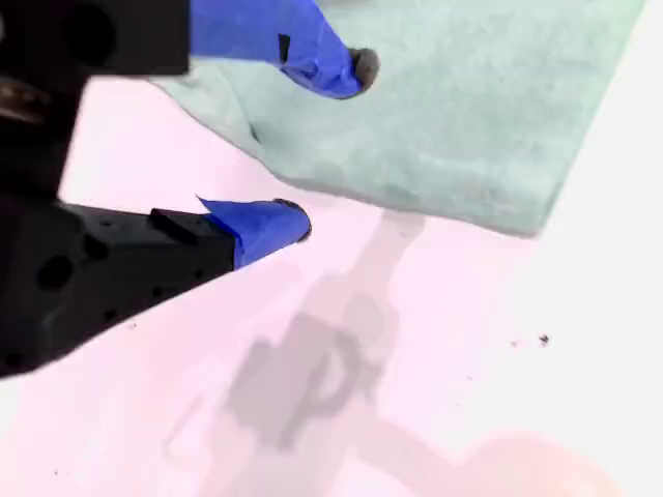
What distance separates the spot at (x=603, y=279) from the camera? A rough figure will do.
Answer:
133 mm
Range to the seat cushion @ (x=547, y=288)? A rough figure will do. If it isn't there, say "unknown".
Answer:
unknown
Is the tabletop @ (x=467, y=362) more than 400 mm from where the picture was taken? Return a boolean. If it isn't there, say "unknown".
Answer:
false
